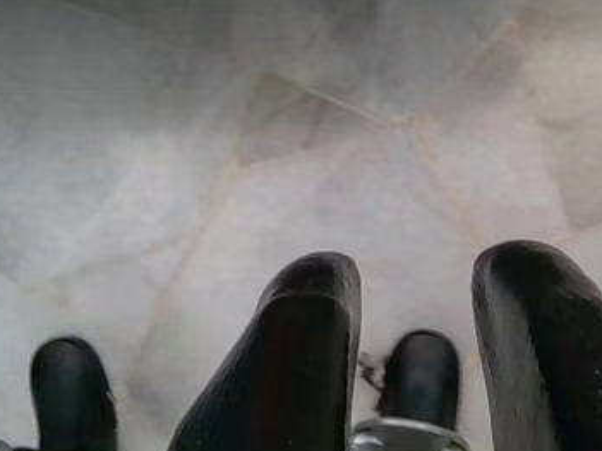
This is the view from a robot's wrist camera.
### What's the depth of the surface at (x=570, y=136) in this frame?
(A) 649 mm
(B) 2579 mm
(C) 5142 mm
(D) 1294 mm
A

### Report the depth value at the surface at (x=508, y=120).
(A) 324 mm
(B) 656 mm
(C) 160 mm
B

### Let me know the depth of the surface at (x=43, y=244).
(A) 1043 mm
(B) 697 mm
B

